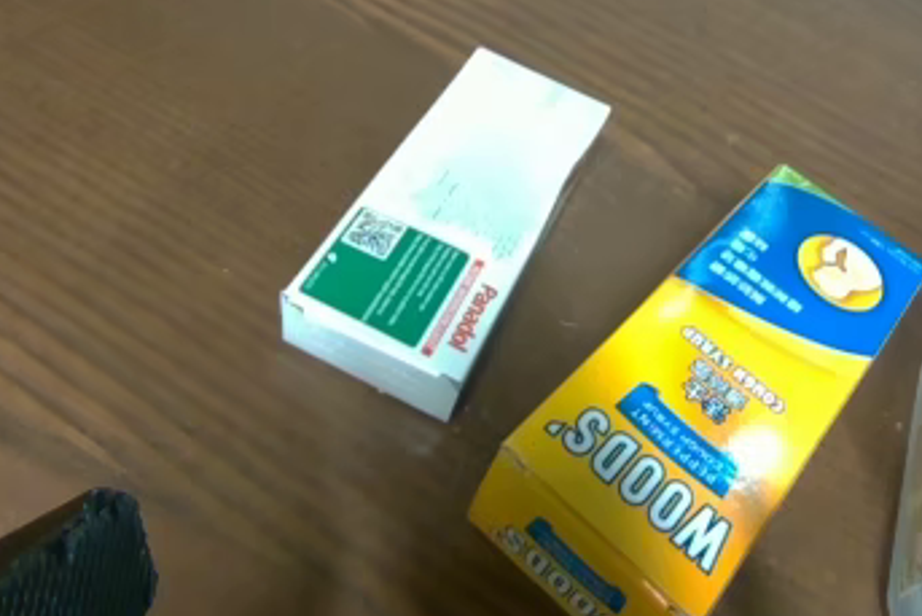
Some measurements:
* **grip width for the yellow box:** 0.05 m.
